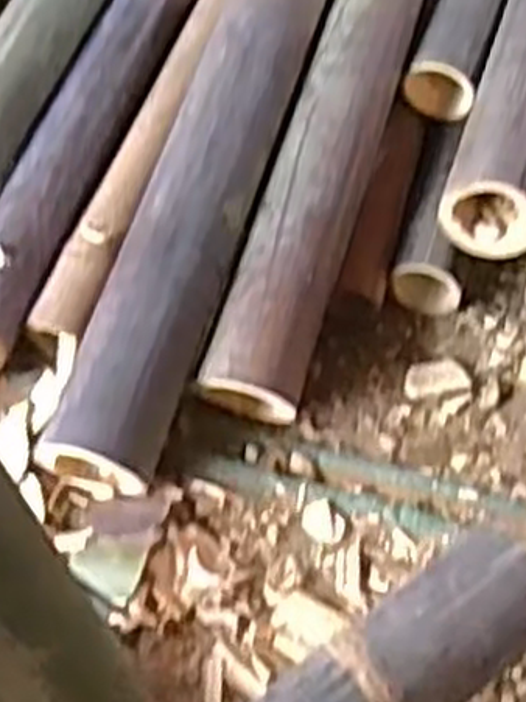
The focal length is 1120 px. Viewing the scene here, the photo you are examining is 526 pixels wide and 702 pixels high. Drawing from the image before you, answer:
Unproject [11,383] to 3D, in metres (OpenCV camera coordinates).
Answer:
(-0.182, 0.023, 0.842)

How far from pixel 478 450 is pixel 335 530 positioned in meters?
0.124

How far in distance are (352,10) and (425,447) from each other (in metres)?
0.350

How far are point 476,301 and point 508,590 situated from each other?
13.04 inches

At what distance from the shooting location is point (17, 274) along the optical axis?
2.695 ft

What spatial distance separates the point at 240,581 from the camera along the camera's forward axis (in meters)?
0.751

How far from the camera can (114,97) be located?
899 millimetres

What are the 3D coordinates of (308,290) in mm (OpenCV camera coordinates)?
(33, -43, 789)

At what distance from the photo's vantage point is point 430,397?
832 millimetres

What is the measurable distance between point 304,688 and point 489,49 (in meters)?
0.542

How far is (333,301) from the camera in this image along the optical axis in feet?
2.827

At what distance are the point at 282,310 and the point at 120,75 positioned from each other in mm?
268

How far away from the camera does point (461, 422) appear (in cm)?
82.3

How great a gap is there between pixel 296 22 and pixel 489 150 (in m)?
0.192

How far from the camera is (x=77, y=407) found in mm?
751

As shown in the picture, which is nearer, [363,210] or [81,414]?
[81,414]

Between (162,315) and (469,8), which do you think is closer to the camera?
(162,315)

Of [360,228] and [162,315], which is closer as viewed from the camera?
[162,315]

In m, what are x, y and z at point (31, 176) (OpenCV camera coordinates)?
(-0.172, -0.131, 0.851)

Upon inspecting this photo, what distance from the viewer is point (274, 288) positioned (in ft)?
2.564

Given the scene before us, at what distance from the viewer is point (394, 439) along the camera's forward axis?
0.821m
